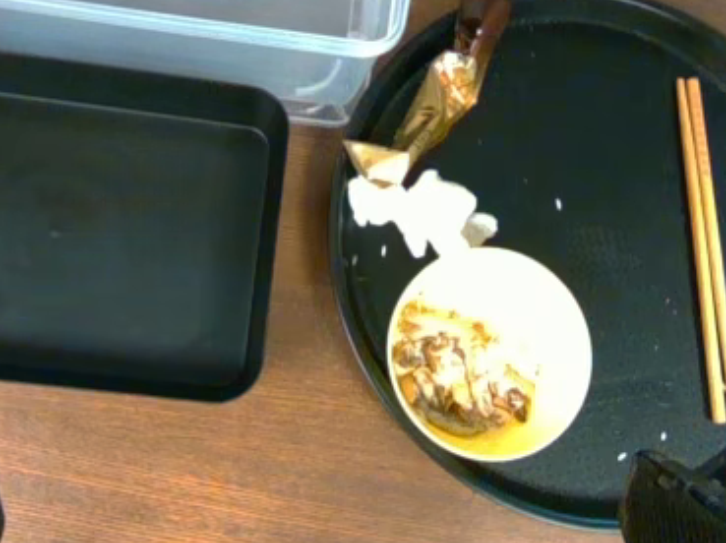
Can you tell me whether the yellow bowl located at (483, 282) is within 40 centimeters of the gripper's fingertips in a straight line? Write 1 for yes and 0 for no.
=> 1
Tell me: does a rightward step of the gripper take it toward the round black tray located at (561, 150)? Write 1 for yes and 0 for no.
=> 1
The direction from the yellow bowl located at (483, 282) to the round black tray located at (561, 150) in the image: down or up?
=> Up
